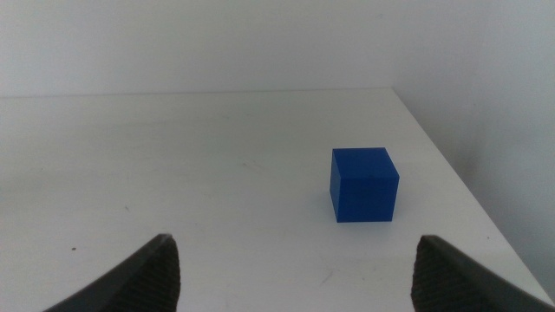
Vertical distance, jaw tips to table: 15.7 cm
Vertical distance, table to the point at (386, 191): 3.7 cm
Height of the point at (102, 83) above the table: 1.5 cm
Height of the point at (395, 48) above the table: 6.4 cm
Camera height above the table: 24.7 cm
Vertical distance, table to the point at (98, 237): 0.0 cm
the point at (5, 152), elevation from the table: 0.0 cm
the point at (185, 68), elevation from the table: 3.8 cm
